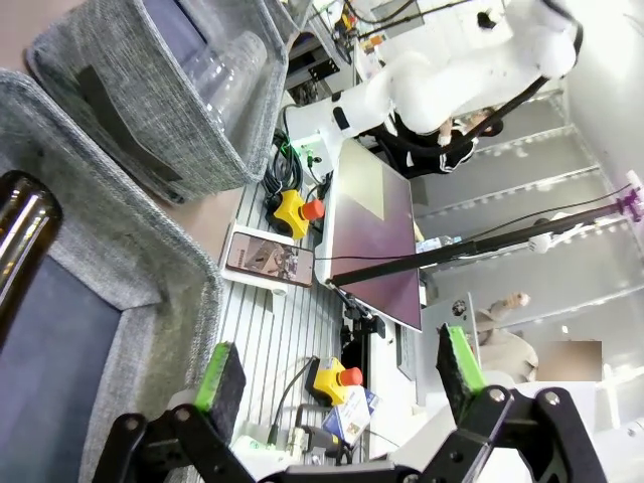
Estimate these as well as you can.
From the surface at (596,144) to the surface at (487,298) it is 187.9 centimetres.
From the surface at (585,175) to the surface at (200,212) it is 351.3 centimetres.
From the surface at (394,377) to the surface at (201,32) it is 86.2 centimetres.
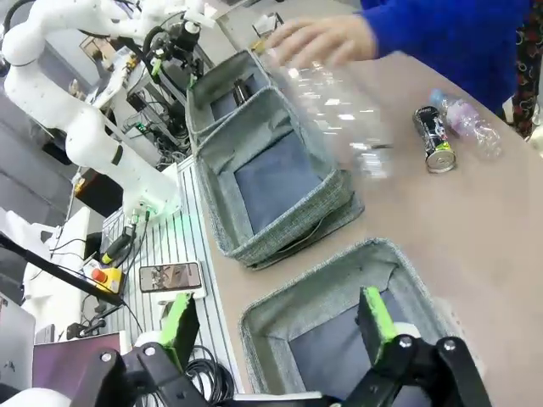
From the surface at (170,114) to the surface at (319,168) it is 238.9 centimetres.
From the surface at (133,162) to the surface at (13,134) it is 343.5 centimetres.
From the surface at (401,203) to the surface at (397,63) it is 38.0 centimetres.
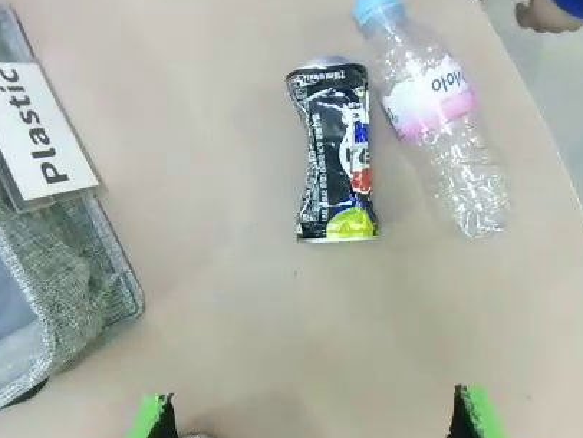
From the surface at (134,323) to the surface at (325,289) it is 13.8 centimetres.
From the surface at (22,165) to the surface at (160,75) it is 11.7 centimetres.
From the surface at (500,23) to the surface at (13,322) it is 126.6 centimetres.
